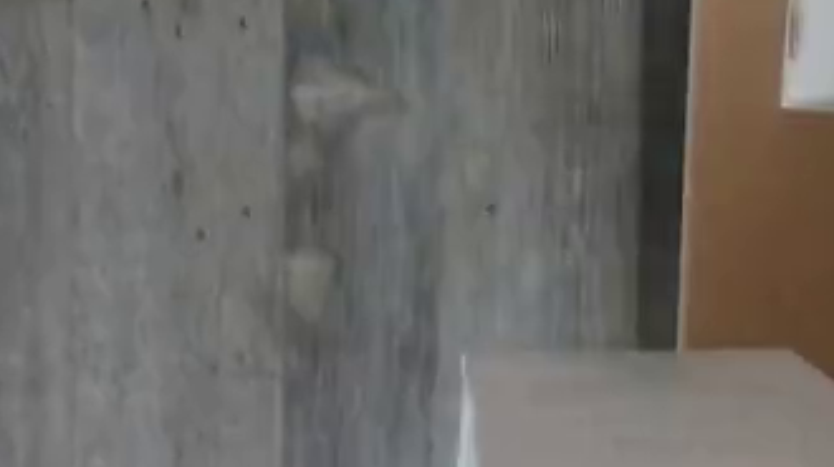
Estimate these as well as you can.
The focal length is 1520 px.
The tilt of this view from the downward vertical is 3 degrees.
